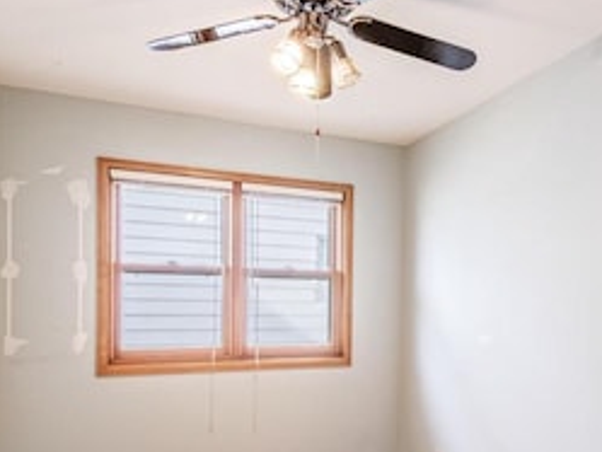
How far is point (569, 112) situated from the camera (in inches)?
101

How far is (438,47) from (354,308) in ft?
7.57

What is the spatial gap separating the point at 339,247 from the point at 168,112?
4.69 ft

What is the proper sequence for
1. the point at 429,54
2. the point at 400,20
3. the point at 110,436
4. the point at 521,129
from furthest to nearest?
the point at 110,436 > the point at 521,129 > the point at 400,20 > the point at 429,54

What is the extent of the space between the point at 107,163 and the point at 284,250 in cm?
122

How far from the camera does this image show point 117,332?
3576 millimetres

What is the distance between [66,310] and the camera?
3.46m

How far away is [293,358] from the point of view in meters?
3.80

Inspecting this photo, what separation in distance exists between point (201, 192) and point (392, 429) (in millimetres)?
2206

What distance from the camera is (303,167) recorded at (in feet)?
13.0

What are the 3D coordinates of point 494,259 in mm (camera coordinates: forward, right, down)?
(3016, 1138, 206)

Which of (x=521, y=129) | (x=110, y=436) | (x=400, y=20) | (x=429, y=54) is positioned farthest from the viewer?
(x=110, y=436)

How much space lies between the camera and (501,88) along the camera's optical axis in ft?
10.0

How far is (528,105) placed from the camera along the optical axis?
2.86 meters

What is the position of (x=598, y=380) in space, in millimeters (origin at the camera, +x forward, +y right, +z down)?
(2184, 1337, 689)

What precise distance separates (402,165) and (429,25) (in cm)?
178

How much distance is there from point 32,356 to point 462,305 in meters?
2.60

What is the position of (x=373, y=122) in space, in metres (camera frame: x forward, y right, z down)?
(3.71, 0.52, -0.65)

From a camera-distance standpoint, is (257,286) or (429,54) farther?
(257,286)

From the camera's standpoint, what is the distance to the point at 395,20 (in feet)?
8.01

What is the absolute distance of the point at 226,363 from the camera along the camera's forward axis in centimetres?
367
